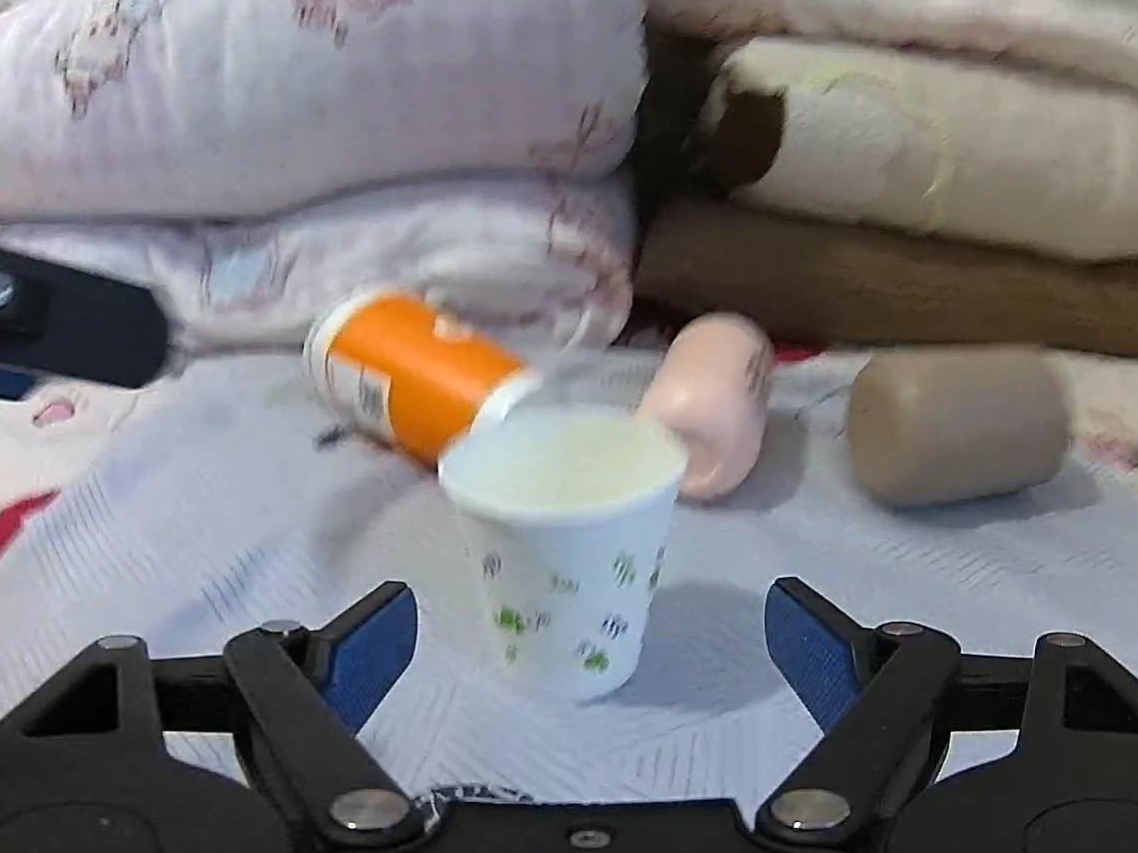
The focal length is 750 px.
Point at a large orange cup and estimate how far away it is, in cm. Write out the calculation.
Pixel: (398, 369)
Edges: (379, 437), (450, 315)
Size in the image = sqrt((450 - 379)^2 + (437 - 315)^2) = 141 px
True size ≈ 7.2 cm
Depth = focal length * true size / size in the image = 750 * 7.2 / 141 = 38.3 cm
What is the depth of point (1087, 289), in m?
0.558
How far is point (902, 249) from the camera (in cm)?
56.9
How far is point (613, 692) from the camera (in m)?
0.246
